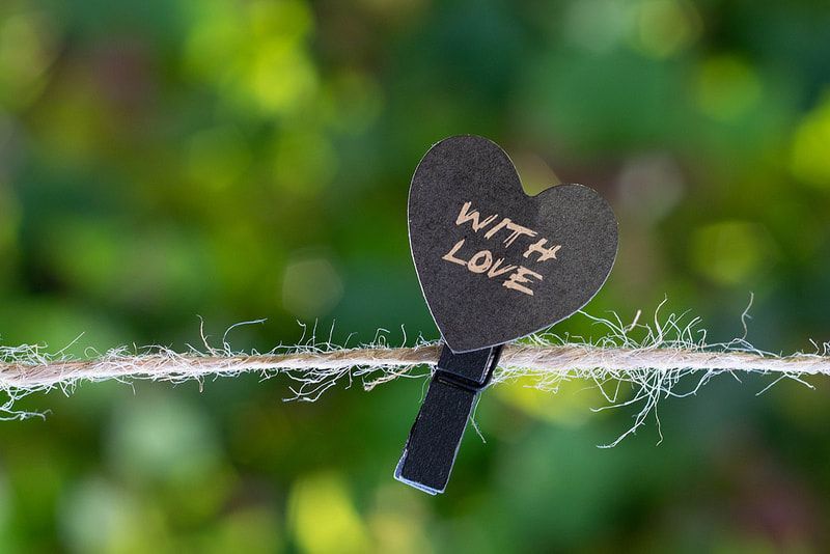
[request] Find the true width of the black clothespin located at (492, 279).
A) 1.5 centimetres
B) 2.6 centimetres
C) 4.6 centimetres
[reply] B
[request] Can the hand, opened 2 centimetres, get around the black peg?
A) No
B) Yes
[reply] B
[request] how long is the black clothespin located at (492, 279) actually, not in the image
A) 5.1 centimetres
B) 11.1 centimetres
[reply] A
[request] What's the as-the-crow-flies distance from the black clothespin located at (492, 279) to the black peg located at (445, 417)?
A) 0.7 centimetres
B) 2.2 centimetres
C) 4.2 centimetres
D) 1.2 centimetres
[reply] B
